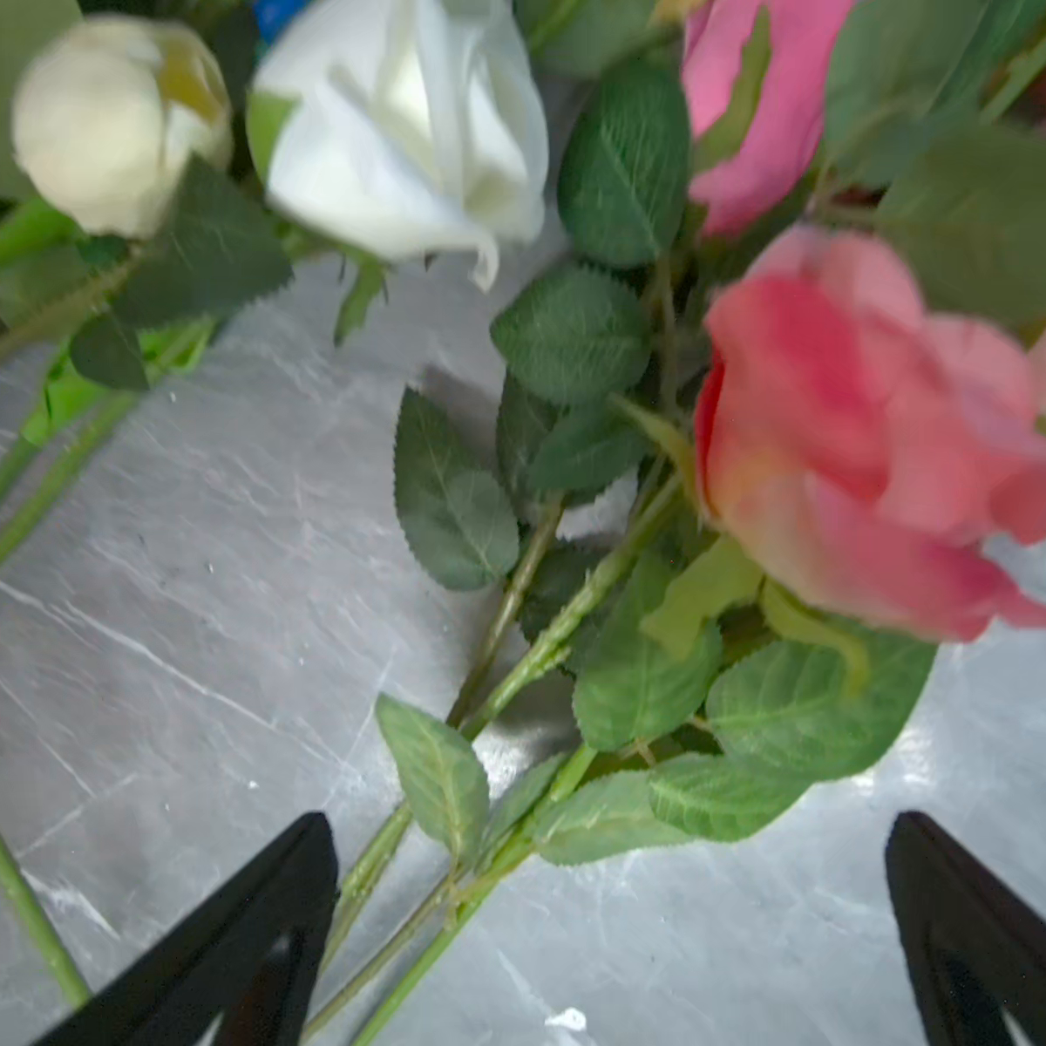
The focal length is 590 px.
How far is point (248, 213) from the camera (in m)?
0.11
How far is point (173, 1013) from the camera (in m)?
0.06
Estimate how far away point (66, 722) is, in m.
0.21
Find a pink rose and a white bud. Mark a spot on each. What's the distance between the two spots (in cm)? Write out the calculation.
Pink rose: at (875, 455), depth ≈ 8.4 cm
White bud: at (119, 99), depth ≈ 11.7 cm
Gap across the image ≈ 15.2 cm
Depth gap = 11.7 - 8.4 = 3.3 cm
Distance = sqrt(gap across the image^2 + depth gap^2) = sqrt(15.2^2 + 3.3^2) = 15.6 cm
